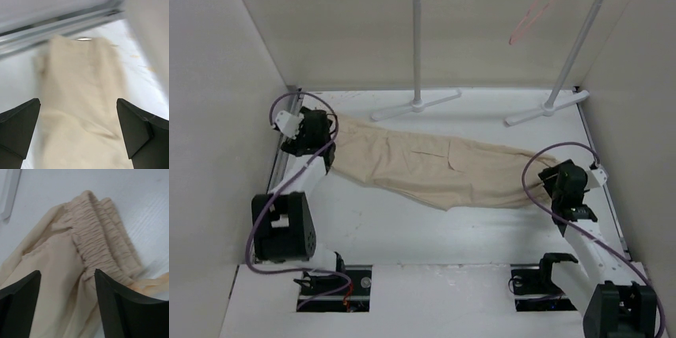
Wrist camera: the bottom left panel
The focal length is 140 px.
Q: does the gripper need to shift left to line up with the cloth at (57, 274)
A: Yes.
